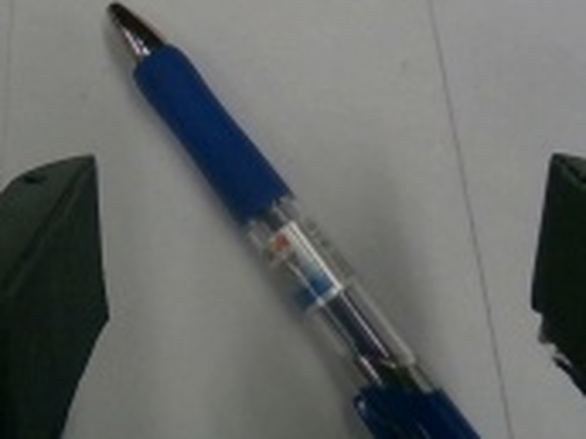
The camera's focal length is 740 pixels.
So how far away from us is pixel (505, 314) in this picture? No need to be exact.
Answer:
14 centimetres.
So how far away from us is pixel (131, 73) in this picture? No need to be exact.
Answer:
15 centimetres.
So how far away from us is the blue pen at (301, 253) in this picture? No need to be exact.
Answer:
13 centimetres.
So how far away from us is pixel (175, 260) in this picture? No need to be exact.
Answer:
14 centimetres.
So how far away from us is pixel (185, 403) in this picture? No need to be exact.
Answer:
13 centimetres.
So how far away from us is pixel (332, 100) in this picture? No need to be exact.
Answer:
15 centimetres.
